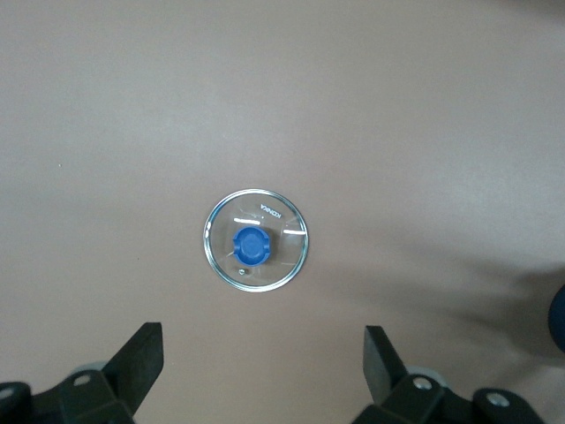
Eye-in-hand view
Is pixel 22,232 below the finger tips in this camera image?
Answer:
no
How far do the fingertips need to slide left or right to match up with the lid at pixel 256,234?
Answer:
left 0.034 metres
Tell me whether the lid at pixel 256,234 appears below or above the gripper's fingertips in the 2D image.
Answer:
above
